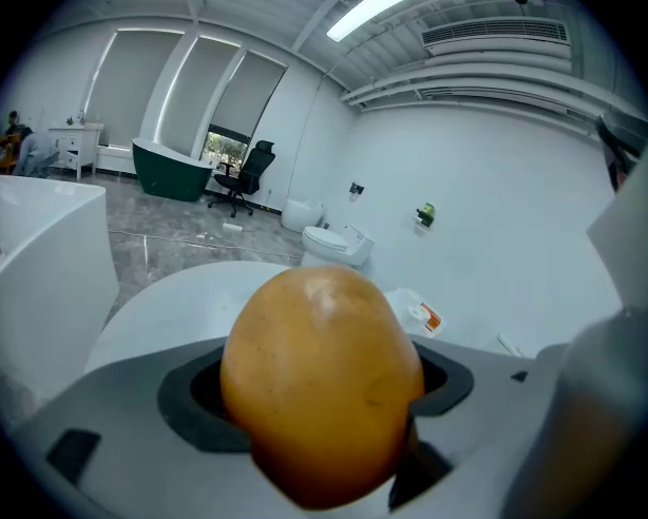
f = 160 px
In three-dimensional space, how far apart are the food located at column 318, row 379 and pixel column 412, row 308? Don't guess: give "skip" if it isn't shown.
approx. 0.76 metres

Between pixel column 402, row 256 and pixel column 255, row 193, how far is it?
approx. 2.46 metres

